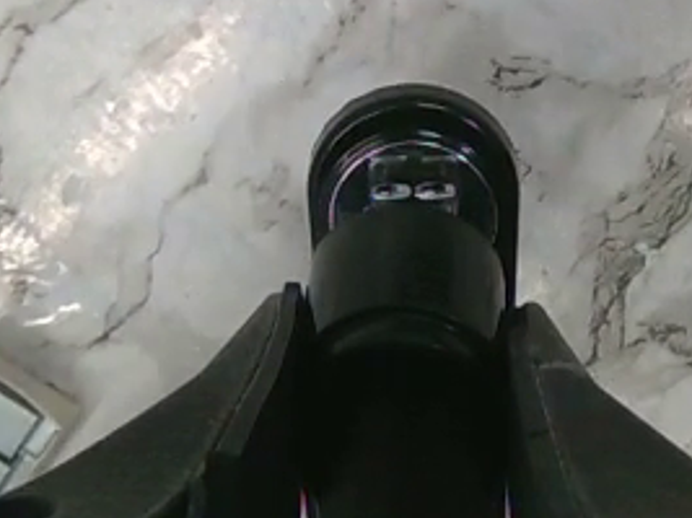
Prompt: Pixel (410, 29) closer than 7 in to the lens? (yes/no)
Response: no

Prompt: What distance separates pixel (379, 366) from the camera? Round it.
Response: 4 in

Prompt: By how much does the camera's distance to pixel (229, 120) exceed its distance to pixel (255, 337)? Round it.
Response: 4 in

